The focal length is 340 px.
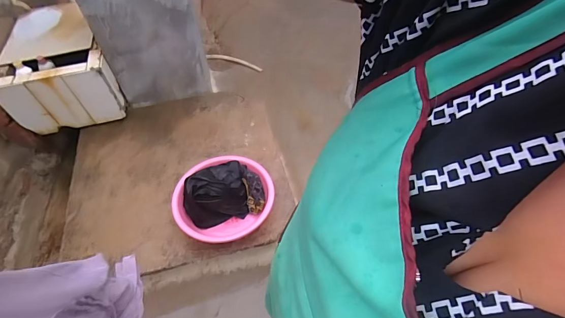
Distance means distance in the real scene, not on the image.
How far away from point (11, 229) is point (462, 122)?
5.483 feet

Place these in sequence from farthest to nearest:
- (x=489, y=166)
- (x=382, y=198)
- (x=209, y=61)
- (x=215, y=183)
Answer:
(x=209, y=61)
(x=215, y=183)
(x=382, y=198)
(x=489, y=166)

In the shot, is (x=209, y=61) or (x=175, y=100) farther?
(x=209, y=61)

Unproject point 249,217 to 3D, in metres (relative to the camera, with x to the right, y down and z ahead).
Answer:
(-0.117, 0.205, 1.205)

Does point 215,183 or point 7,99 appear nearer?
point 215,183

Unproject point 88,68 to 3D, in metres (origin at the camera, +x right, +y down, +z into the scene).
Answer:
(-0.758, -0.353, 1.338)

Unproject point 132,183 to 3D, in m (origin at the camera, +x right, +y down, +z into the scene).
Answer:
(-0.583, 0.096, 1.333)

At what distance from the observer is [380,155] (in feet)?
0.630

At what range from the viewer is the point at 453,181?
0.161 m

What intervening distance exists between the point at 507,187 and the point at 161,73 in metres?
1.506

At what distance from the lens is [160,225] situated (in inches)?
48.11

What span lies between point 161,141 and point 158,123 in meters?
0.132

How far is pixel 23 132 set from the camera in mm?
1512

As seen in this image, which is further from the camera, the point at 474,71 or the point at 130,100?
the point at 130,100

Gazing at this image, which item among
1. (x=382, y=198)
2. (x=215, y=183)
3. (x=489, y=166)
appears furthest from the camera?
(x=215, y=183)

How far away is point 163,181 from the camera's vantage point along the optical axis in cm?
133.6

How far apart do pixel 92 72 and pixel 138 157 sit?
372 millimetres

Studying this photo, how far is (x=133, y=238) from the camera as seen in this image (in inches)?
47.11

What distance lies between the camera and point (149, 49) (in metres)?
1.355

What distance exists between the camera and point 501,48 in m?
0.153

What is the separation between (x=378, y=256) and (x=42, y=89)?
1578 mm

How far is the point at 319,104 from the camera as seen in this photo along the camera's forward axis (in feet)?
6.229

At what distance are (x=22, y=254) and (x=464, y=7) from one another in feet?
5.615
